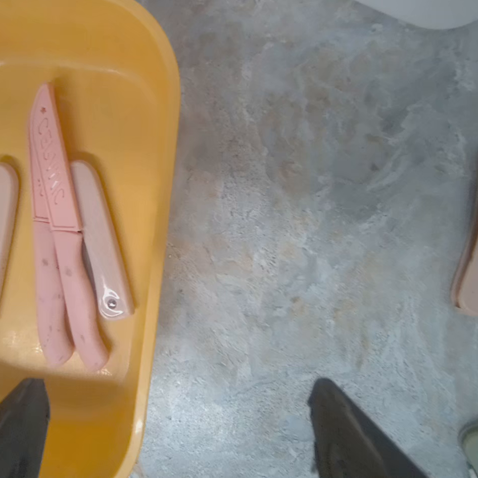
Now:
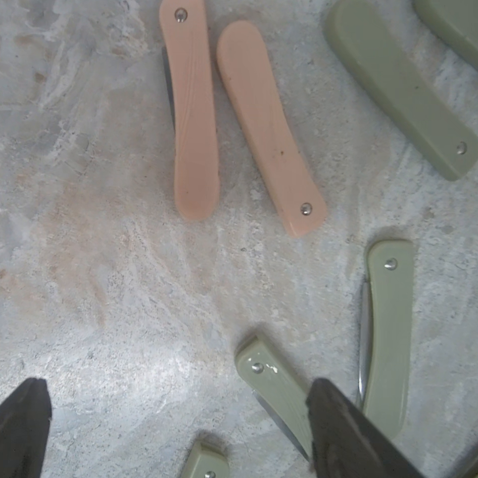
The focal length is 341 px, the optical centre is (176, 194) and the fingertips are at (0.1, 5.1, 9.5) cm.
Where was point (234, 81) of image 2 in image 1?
out of view
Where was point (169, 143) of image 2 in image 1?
[458, 248]
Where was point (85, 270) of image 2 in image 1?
[359, 320]
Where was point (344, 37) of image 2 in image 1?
out of view
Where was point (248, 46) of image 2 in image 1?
out of view
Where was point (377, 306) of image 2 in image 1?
out of view
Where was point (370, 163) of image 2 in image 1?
out of view
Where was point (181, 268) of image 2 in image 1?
[436, 346]
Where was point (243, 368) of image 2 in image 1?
[471, 447]
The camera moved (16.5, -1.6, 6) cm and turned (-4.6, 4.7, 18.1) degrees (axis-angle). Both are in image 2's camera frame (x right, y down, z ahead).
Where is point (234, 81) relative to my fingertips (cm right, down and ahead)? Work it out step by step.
Same point in image 1: out of view, so can't triangulate
Depth ≈ 16.1 cm
Right of the camera ≈ 2.8 cm
Down from the camera ≈ -5.0 cm
Offset = (right, down, depth) − fingertips = (2.8, -5.0, 16.1) − (0.1, 5.1, 9.5) = (2.7, -10.1, 6.6) cm
Is that point where the fingertips would close? no
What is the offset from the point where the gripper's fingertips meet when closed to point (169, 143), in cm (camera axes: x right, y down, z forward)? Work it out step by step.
Same point in image 1: (458, 248)
Lens distortion: small
Without the rotation = (458, 248) rotated by (4.6, -4.7, -18.1) degrees = (413, 138)
Disparity in x = 413 − 169 = 244 px
Pixels from centre = 413 − 176 = 237 px
Depth = (focal length × move right − pixels from centre × move ahead) / disparity = (341 × 16.5 − 237 × 6) / 244 = (5626.5 − 1422) / 244 = 4204.5 / 244 = 17.2 cm
Right of the camera ≈ -0.3 cm
Down from the camera ≈ -2.4 cm
Offset = (right, down, depth) − fingertips = (-0.3, -2.4, 17.2) − (0.1, 5.1, 9.5) = (-0.4, -7.5, 7.7) cm
Is that point where the fingertips would close? no
